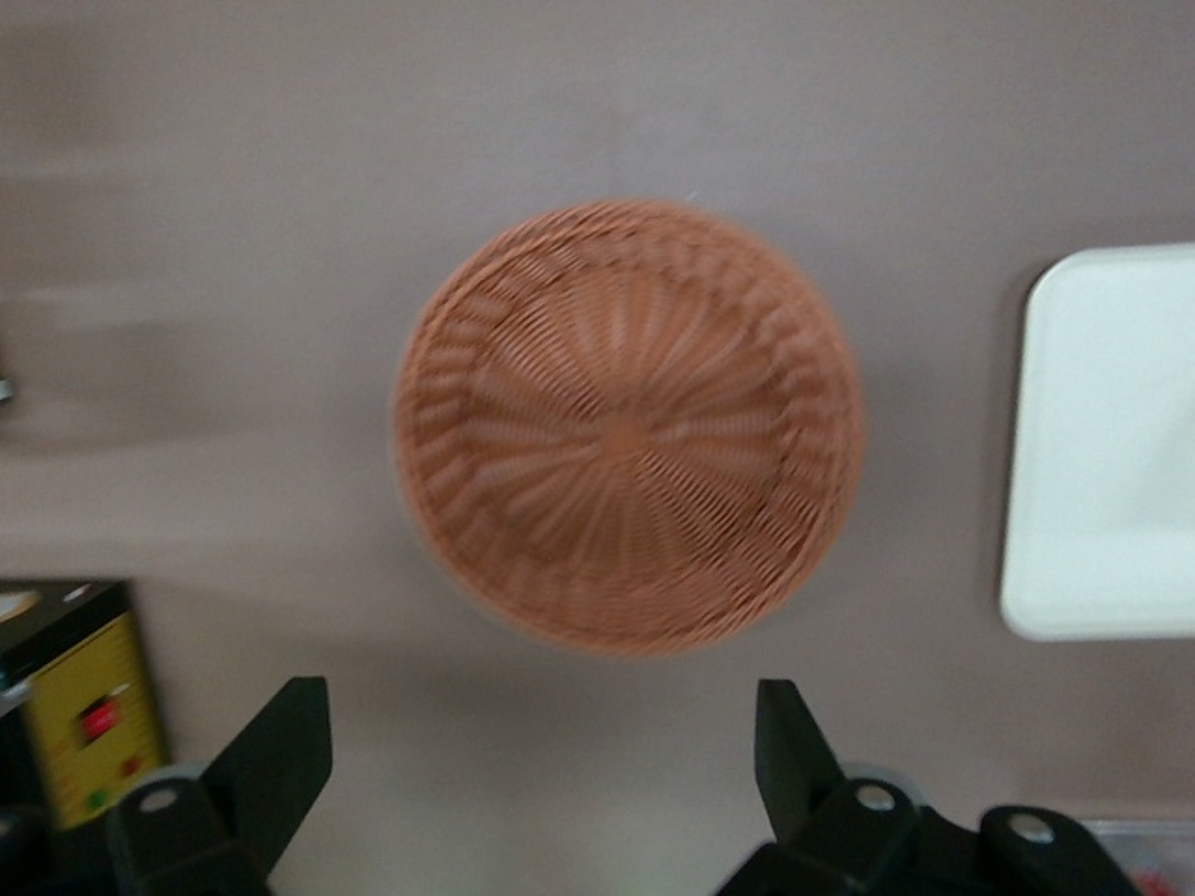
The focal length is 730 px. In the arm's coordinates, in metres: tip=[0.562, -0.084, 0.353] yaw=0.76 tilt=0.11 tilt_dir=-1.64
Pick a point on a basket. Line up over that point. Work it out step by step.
Basket: at (630, 426)
Going straight down, the gripper lands at: (622, 415)
Gap right in the picture ≈ 0.005 m
Gap up in the picture ≈ -0.008 m
Picture right, in the arm's axes = (cos(yaw), sin(yaw)) = (cos(0.76), sin(0.76)) = (0.725, 0.689)
Picture up, in the arm's axes = (-sin(yaw), cos(yaw)) = (-0.689, 0.725)
Move = gap right · picture right + gap up · picture up = 0.005 · (0.725, 0.689) + (-0.008) · (-0.689, 0.725) = (0.009, -0.002) m
New position = tip + move = (0.562, -0.084) + (0.009, -0.002) = (0.571, -0.086) m
Length of the move = √(0.009² + (-0.002)²) = 0.009 m
Already lined up (within 0.02 m)? 0.009 < 0.02, so yes
